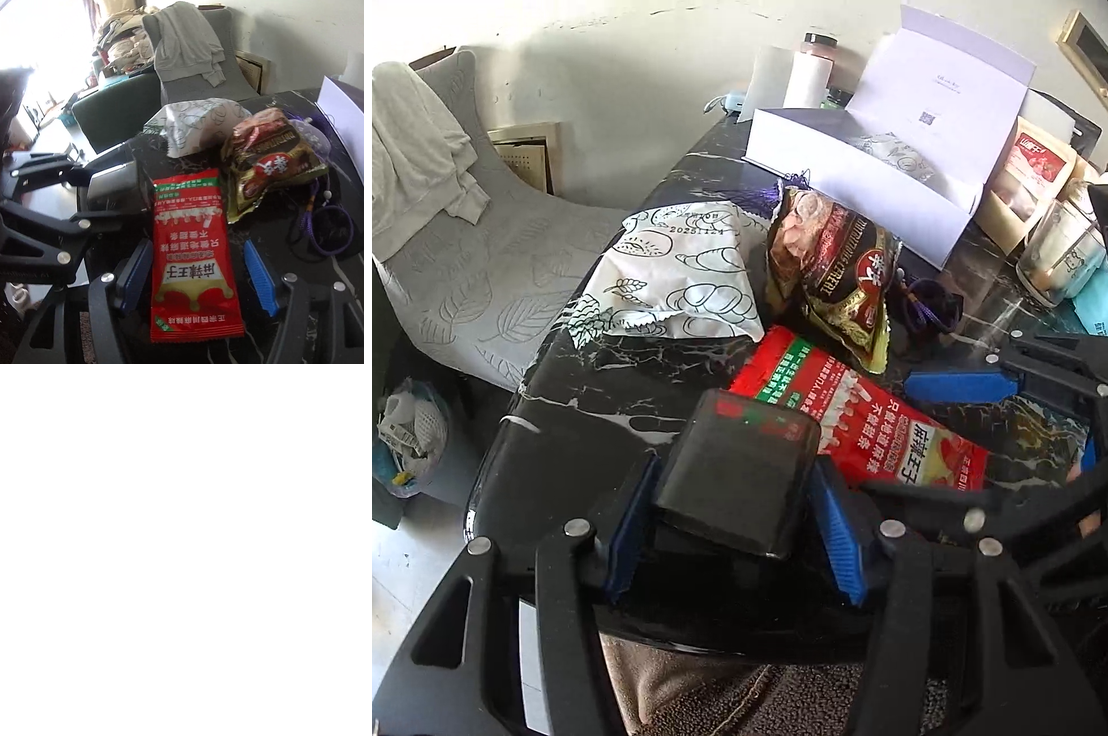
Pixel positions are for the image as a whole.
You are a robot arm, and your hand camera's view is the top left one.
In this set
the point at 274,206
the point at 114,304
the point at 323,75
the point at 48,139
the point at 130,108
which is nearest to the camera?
the point at 114,304

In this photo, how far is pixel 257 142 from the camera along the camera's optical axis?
12.4 centimetres

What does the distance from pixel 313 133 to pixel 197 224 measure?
0.14 metres

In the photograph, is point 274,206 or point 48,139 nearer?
point 274,206

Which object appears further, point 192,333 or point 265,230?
point 265,230

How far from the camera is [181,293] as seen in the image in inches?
3.89

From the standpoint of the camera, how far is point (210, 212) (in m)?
0.13

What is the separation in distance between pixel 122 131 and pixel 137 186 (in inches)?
35.69

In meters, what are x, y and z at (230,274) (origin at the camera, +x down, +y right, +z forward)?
(0.060, 0.031, 0.103)

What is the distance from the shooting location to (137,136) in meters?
0.23

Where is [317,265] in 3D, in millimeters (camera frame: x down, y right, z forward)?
(64, 105, 99)

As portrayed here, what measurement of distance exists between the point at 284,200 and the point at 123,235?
0.14 metres

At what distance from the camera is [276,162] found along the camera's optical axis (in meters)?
0.11

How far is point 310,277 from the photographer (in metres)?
0.10

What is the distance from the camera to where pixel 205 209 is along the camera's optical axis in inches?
5.27

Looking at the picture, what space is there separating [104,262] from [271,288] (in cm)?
13.1

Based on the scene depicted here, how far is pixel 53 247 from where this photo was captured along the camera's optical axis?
6.9 cm

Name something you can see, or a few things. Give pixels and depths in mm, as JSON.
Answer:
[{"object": "red snack packet", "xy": [196, 267], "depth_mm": 109}]
